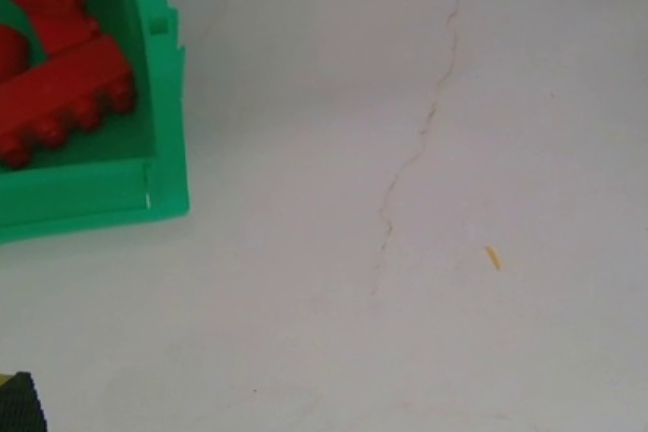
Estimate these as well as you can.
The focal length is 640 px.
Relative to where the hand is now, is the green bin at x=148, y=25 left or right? left
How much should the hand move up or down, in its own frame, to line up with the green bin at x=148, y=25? 0.8 inches up
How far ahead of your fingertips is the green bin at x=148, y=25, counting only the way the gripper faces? 5.8 inches
